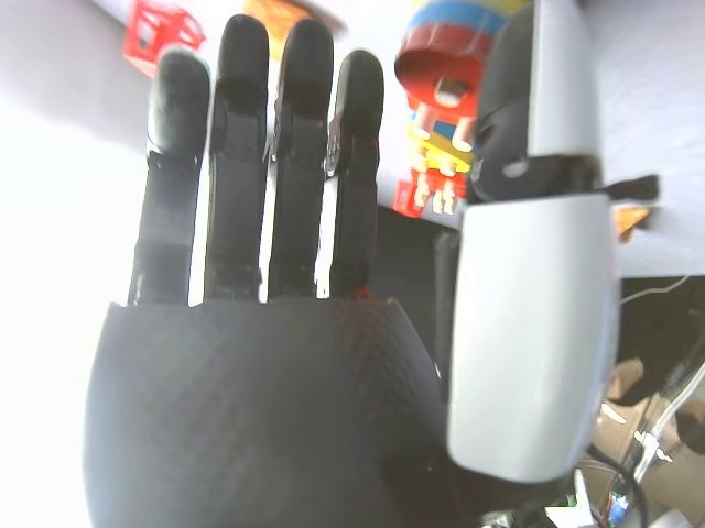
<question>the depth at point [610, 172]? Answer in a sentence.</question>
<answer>The distance from the camera to point [610, 172] is 0.238 m.</answer>
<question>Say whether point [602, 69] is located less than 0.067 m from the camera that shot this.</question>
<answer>no</answer>
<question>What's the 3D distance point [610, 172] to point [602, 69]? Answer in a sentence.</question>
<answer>A string stretched from point [610, 172] to point [602, 69] would measure 0.121 m.</answer>
